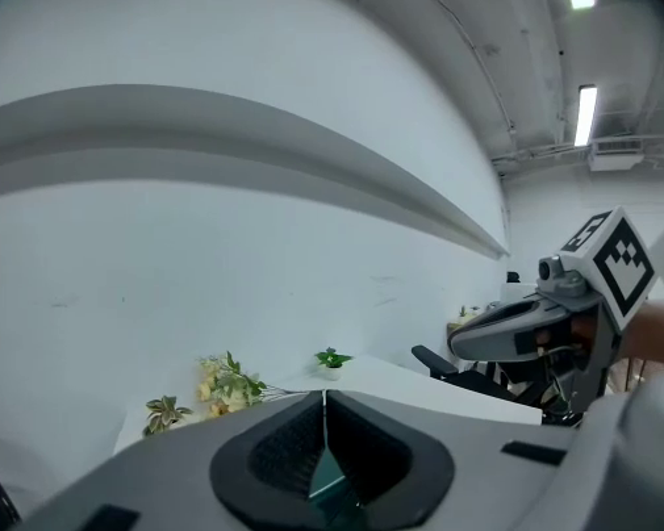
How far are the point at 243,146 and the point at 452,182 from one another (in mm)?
1099

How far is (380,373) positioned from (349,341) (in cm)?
17.0

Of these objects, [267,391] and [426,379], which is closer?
[267,391]

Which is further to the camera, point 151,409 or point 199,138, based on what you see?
point 199,138

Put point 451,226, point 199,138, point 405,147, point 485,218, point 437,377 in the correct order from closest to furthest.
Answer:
point 199,138 < point 437,377 < point 405,147 < point 451,226 < point 485,218

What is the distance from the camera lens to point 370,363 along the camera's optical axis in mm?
643

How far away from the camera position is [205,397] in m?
0.305

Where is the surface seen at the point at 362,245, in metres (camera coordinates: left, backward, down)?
(-0.115, -0.755, -0.078)

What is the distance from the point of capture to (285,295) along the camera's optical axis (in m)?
0.551

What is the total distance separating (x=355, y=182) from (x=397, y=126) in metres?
0.304

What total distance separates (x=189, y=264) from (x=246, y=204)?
0.702 feet

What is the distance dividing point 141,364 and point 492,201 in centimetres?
279.8

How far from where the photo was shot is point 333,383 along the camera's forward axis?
0.512 m

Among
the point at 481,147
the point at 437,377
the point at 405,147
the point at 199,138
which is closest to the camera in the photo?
the point at 199,138

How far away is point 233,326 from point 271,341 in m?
0.116

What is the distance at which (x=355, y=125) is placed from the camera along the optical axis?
56.2 cm

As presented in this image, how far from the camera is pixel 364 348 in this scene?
0.736 m

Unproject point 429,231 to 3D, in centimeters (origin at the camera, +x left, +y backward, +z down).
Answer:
(-56.5, -110.2, -20.2)

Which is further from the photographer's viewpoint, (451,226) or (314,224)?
(451,226)

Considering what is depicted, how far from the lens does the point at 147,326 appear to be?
0.328 metres

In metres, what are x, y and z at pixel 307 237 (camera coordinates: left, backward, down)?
(0.076, -0.609, -0.088)

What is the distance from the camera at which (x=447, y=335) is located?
49.56 inches

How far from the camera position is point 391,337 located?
2.752 feet
